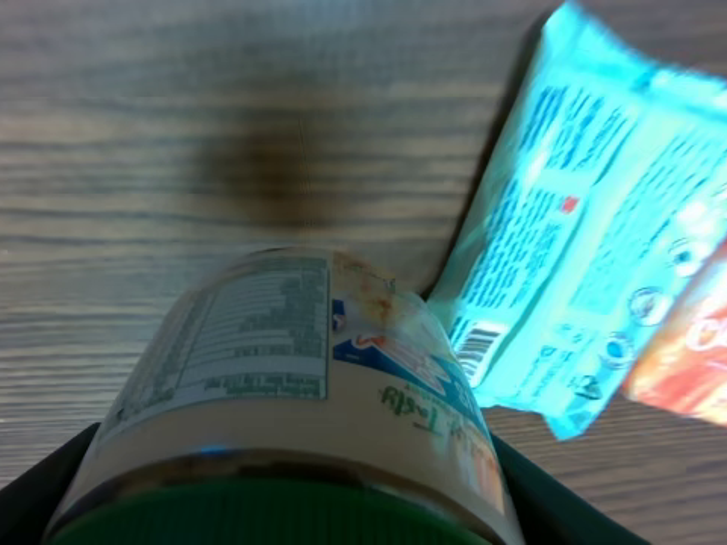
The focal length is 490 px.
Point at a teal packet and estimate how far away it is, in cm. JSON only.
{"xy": [639, 146], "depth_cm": 13.7}
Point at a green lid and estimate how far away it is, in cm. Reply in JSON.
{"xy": [240, 512], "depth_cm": 5.1}
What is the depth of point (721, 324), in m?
0.161
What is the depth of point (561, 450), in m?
0.211
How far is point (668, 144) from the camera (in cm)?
13.8
